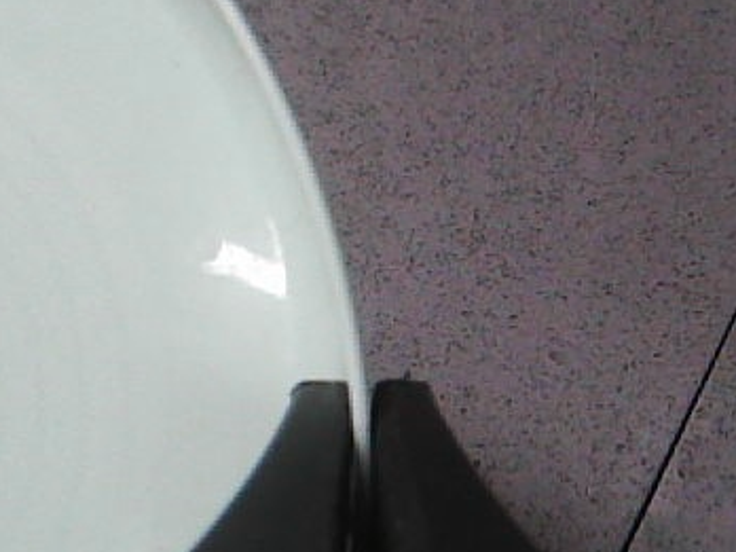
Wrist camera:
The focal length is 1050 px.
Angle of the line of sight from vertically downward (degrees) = 32
